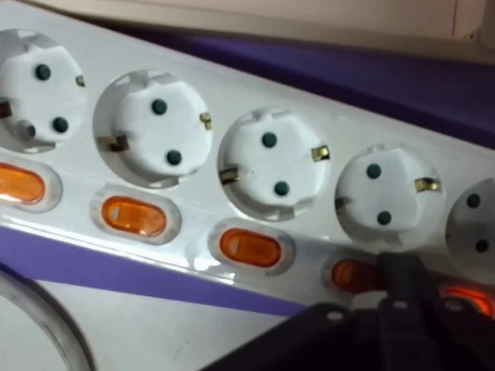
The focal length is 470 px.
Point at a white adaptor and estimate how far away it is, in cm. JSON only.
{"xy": [152, 117], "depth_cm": 17.4}
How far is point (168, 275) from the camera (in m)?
0.21
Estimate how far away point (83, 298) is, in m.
0.21
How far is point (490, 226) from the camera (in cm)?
18.9
